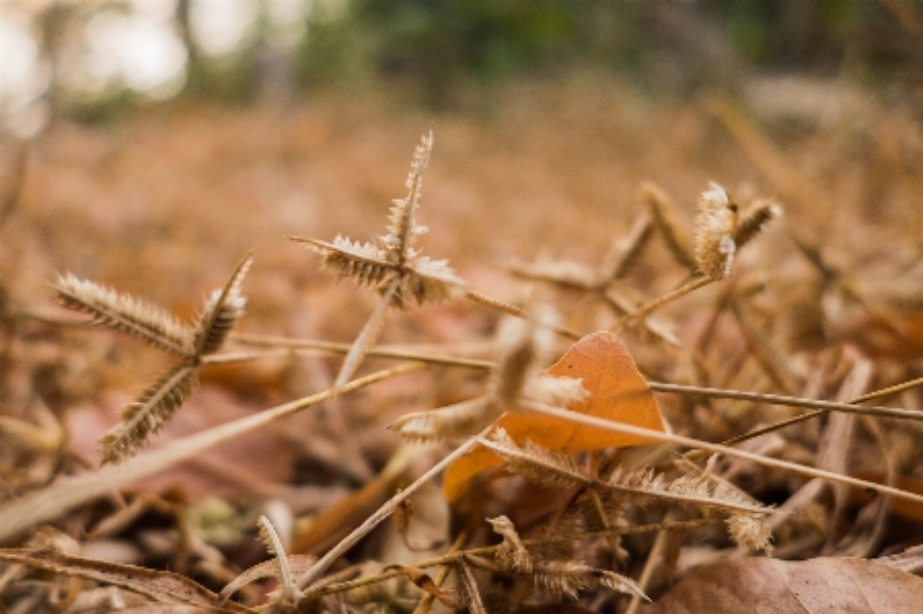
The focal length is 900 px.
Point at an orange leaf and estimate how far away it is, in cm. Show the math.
Position in the image: (601, 403)
Edges: (442, 487), (640, 374)
Span in pixels = sqrt((640 - 442)**2 + (487 - 374)**2) = 228 px
Real span ~ 2.8 cm
Distance = focal length * real span / span in pixels = 900 * 2.8 / 228 = 11.1 cm
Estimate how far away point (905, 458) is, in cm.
14.1
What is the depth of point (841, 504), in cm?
12.6
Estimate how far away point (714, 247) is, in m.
0.103
